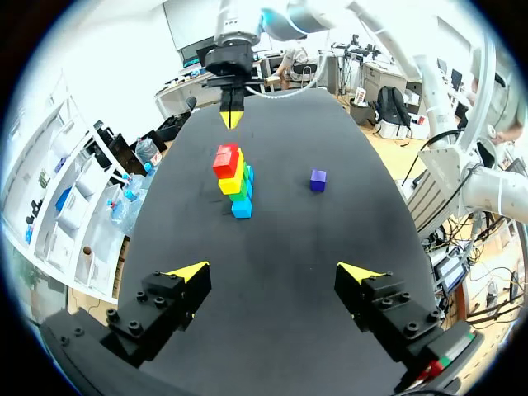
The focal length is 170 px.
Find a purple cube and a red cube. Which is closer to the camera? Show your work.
Purple cube: at (318, 181), depth: about 33.0 cm
Red cube: at (224, 167), depth: about 26.5 cm
Comparison: 26.5 < 33.0
Closer: red cube
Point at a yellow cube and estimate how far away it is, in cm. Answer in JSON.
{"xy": [229, 186], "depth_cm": 28.6}
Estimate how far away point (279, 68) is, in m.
1.84
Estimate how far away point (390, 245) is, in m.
0.26
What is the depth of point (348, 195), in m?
0.34
